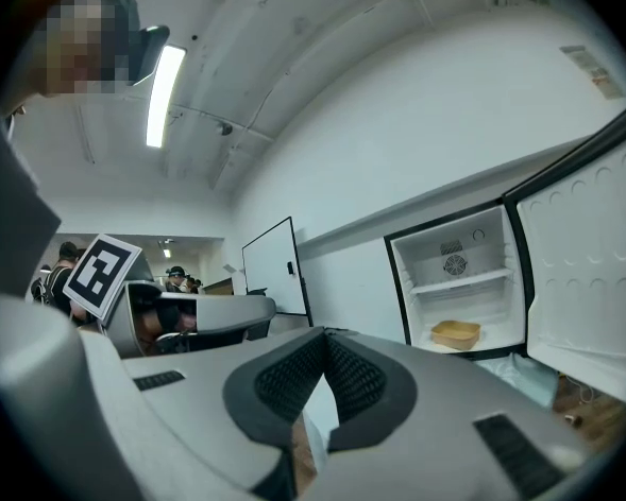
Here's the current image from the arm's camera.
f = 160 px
### distance from camera to pixel <225, 166>? Tell me briefly.
Close to 237.1 cm.

### How far away does pixel <454, 205> sit from the point where this was shot? Tell me briefly.
76.7 cm, roughly.

### Can you tell me whether pixel <254, 263> or the open fridge @ <451, 258> is closer to the camera? Tell me briefly. It may not be in the frame, in which case answer 'none'.
The nearer one is the open fridge @ <451, 258>.

